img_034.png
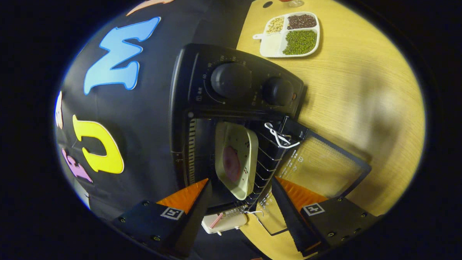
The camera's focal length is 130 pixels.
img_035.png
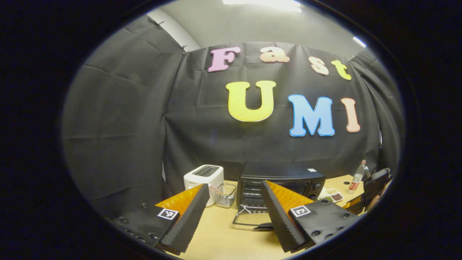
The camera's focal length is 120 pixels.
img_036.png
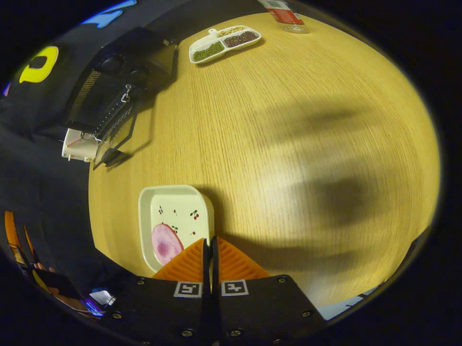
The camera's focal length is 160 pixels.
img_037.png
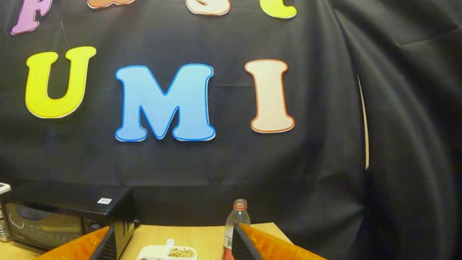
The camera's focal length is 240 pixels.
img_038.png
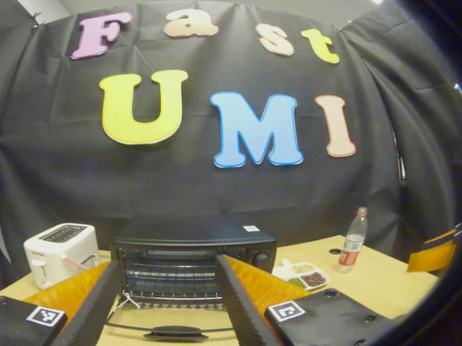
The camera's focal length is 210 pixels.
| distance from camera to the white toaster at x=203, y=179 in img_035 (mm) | 417 |
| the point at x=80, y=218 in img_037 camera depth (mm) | 406 |
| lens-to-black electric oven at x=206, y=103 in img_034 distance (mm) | 107 |
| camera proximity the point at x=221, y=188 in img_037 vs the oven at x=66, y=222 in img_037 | oven at x=66, y=222 in img_037 |
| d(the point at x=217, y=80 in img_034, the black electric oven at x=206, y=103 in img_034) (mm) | 27 |
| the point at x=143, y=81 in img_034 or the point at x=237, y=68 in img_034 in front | point at x=237, y=68 in img_034 |
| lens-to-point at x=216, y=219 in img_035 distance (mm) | 334 |
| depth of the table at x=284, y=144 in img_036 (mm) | 143 |
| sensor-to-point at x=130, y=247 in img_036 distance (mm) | 253 |
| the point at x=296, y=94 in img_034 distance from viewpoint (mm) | 153 |
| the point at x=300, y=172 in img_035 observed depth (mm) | 398 |
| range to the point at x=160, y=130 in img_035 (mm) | 754 |
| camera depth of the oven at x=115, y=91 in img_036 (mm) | 242 |
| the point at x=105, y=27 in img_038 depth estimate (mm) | 706 |
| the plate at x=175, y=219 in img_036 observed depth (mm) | 180 |
